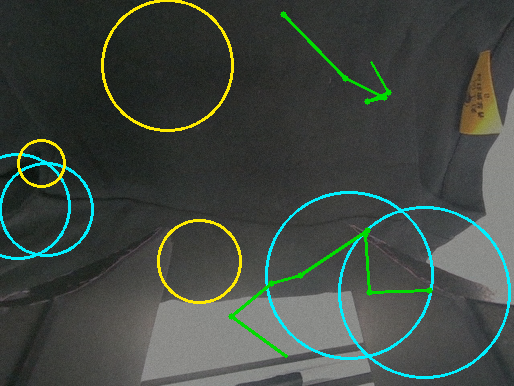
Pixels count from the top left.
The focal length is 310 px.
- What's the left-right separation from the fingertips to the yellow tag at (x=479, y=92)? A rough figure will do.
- For the yellow tag at (x=479, y=92): 13 centimetres to the right.
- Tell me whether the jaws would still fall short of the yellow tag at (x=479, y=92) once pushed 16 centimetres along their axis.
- no
